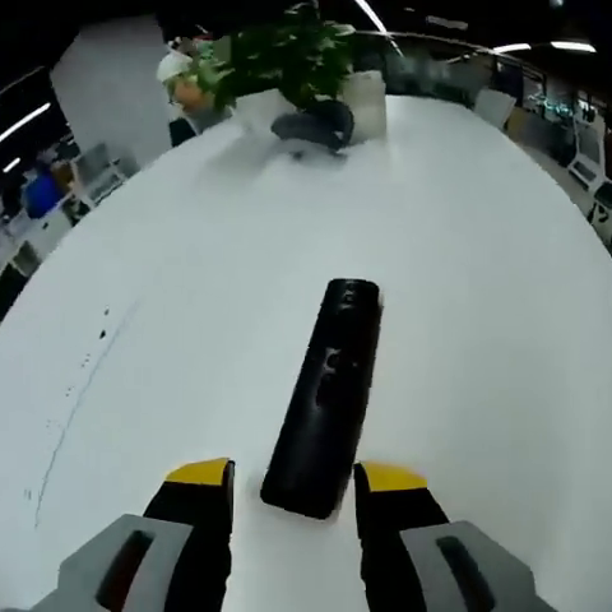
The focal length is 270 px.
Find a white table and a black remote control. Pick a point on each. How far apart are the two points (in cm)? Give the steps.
White table: pixel (514, 383), depth ≈ 13.2 cm
Black remote control: pixel (328, 395), depth ≈ 14.1 cm
Gap across the image ≈ 12.6 cm
Depth gap = 14.1 − 13.2 = 0.9 cm
Distance = √(gap across the image² + depth gap²) = √(12.6² + 0.9²) = 12.6 cm
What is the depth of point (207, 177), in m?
0.424
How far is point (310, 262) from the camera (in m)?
0.227
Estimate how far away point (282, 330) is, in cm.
19.1
